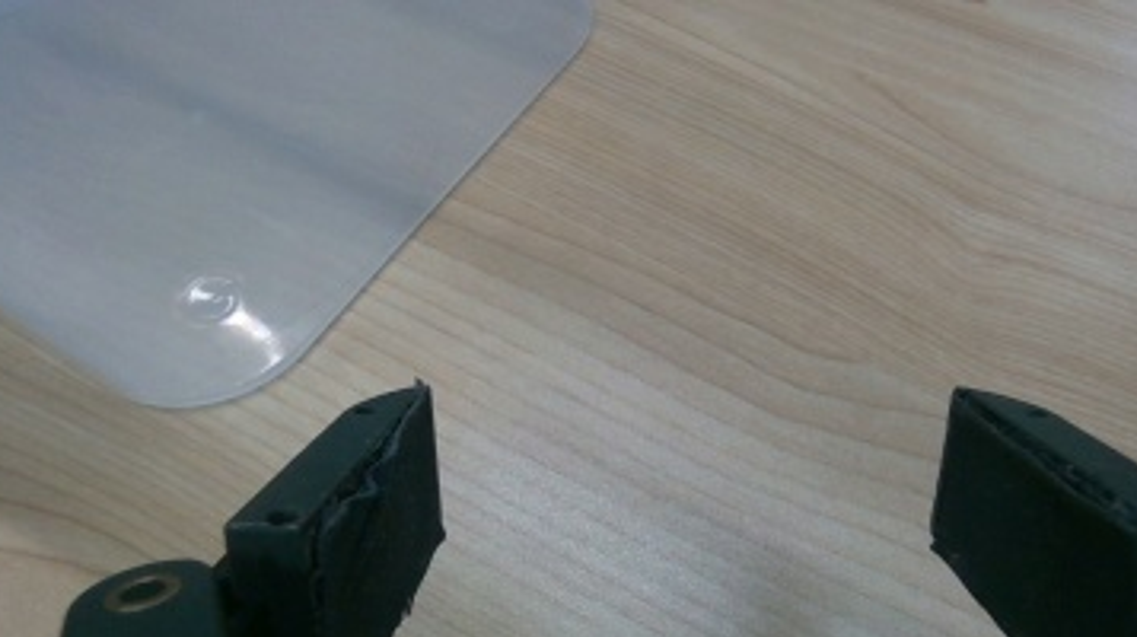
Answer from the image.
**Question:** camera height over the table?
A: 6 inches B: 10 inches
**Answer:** A

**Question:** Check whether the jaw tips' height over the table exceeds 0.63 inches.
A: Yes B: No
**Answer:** A

